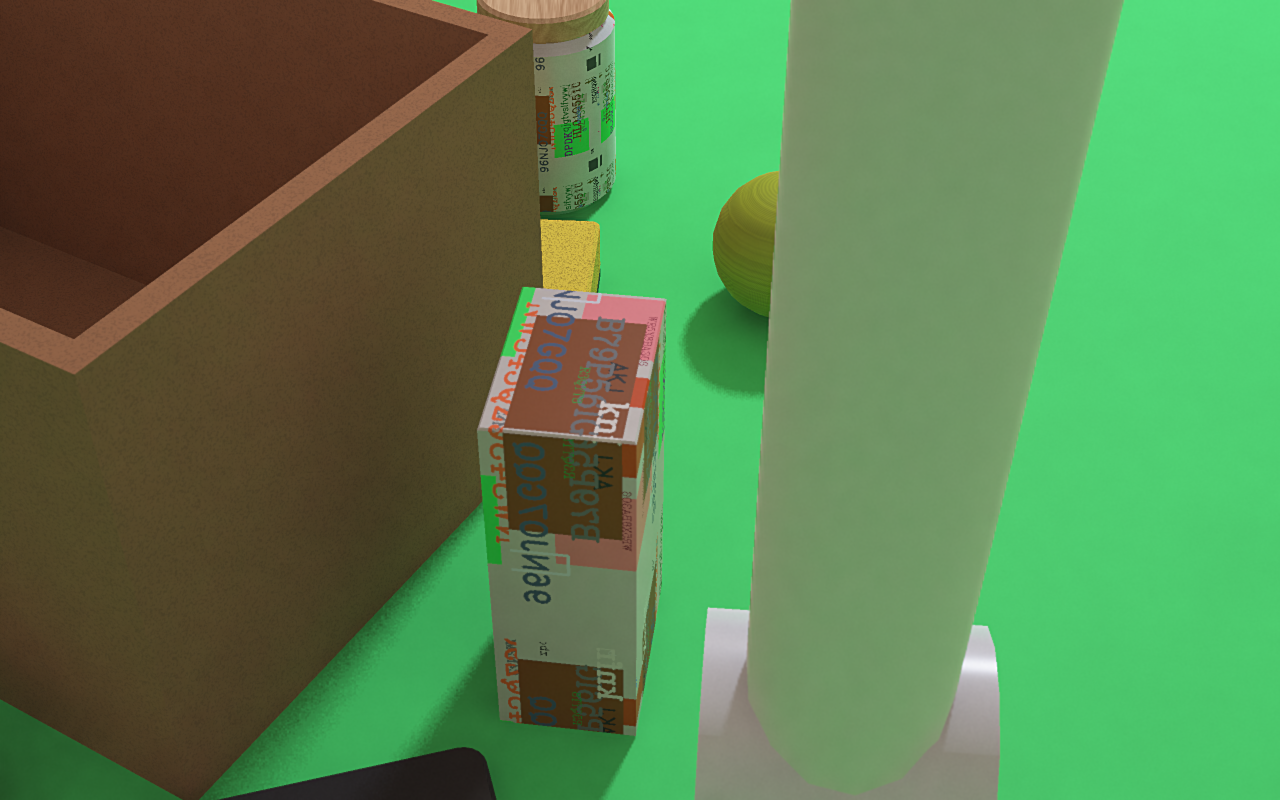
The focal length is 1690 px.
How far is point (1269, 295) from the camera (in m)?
0.926
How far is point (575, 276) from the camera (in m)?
0.877
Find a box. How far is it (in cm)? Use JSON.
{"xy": [575, 506], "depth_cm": 61.3}
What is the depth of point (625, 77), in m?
1.106
